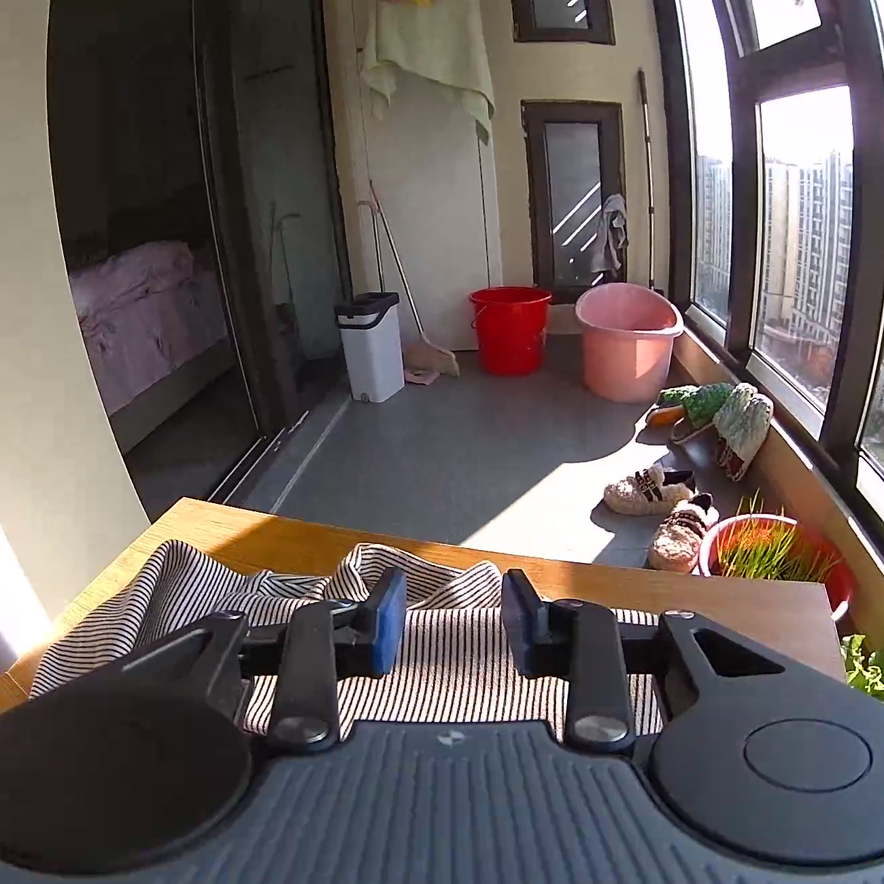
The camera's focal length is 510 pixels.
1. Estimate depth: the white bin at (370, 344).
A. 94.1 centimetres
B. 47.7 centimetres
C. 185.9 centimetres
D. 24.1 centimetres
C.
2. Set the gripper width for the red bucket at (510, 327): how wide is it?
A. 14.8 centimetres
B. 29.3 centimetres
B.
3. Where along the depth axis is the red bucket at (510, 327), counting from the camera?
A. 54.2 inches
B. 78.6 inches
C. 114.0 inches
B.
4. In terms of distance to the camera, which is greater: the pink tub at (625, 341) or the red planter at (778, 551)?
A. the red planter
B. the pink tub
B.
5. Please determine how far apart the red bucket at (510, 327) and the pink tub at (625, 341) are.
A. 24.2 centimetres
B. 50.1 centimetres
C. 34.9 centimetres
B.
